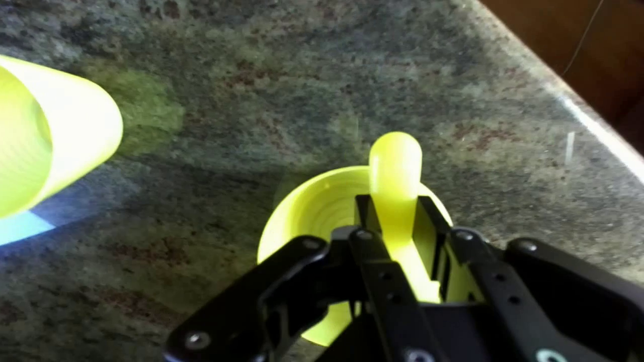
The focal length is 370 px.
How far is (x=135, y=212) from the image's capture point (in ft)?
0.839

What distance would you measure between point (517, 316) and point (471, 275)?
0.063ft

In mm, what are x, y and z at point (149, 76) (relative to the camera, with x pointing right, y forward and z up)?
(-111, 235, 68)

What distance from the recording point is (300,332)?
0.376 ft

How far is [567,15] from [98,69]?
127.1 centimetres

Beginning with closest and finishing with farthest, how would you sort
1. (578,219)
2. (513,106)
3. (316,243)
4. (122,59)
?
(316,243), (122,59), (513,106), (578,219)

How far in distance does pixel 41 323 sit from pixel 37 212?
86 mm

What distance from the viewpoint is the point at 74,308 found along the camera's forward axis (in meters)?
0.270

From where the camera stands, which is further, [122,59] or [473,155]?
[473,155]

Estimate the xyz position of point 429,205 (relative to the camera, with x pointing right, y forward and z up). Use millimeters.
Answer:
(44, 154, -10)

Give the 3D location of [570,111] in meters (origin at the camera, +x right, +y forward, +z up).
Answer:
(0.171, 0.257, 0.050)

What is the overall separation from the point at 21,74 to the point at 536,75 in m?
0.286

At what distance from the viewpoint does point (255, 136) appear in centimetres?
24.8

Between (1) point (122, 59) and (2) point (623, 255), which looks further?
(2) point (623, 255)

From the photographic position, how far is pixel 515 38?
0.246 m

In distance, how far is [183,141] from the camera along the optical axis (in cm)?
24.6

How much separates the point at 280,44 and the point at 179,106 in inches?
3.05

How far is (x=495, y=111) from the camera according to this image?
25.4 centimetres

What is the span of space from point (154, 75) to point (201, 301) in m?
0.163

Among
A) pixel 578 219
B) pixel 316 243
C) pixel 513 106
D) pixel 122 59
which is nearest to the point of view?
pixel 316 243

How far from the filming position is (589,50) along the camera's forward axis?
43.45 inches

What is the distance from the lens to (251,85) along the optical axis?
0.240m
